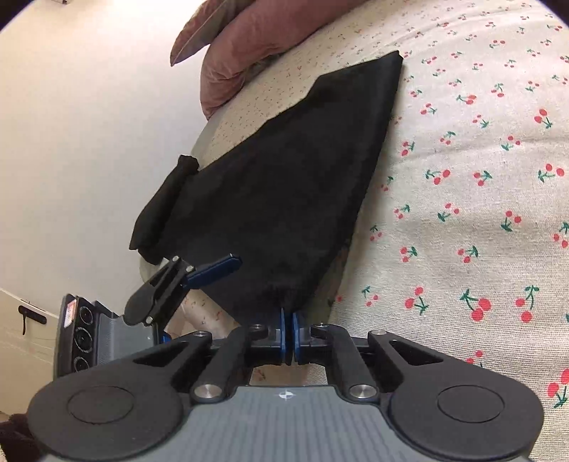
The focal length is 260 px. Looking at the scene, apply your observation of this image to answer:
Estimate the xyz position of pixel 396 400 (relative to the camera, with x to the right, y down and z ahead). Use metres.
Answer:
(0.026, 0.036, 0.051)

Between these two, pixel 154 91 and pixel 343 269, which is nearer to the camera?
pixel 343 269

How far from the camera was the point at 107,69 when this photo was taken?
100.2 cm

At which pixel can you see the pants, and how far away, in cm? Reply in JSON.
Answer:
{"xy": [277, 199], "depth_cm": 27.0}

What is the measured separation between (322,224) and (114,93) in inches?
62.71

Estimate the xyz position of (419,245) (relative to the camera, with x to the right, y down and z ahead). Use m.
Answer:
(0.081, -0.002, 0.148)

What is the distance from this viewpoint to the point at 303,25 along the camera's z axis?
47.8 centimetres

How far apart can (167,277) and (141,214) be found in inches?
24.80

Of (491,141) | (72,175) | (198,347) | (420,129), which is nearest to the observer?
(198,347)

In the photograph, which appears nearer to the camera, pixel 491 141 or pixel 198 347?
pixel 198 347

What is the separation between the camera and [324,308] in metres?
0.189

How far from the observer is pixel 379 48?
10.34 inches

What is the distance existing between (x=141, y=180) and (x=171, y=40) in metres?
1.029

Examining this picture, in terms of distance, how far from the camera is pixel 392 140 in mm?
194

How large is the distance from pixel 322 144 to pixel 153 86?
61.31 inches

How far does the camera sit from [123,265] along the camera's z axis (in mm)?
1183

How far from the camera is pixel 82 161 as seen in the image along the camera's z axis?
100.9 centimetres

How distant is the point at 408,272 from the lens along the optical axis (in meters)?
0.148
